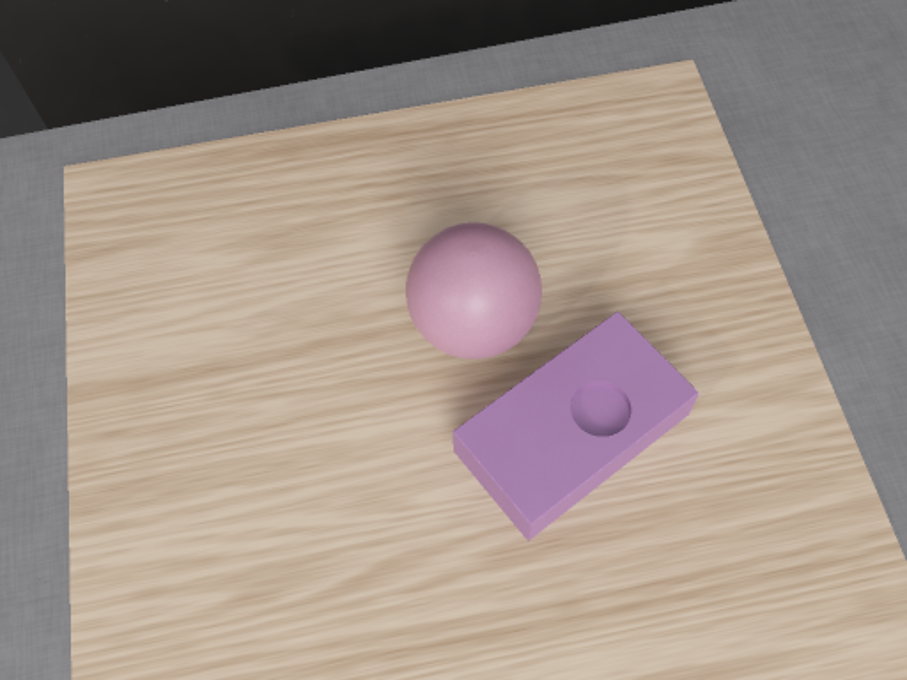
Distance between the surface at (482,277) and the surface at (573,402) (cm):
6 centimeters
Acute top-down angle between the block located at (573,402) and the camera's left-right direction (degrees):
38°
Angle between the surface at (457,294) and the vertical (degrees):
54°
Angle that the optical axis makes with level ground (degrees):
62°
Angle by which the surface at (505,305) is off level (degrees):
50°
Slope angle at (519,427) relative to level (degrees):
0°
